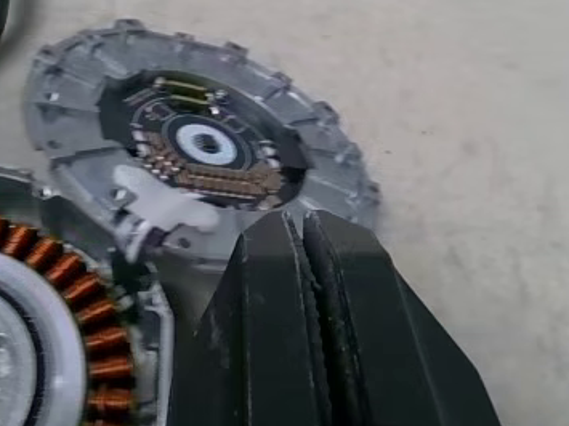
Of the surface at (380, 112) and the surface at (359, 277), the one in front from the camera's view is the surface at (359, 277).
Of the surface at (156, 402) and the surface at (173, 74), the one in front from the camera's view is the surface at (156, 402).
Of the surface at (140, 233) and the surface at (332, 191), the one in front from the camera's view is the surface at (140, 233).
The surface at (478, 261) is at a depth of 16.9 centimeters.
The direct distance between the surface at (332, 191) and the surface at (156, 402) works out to 6.8 centimeters.
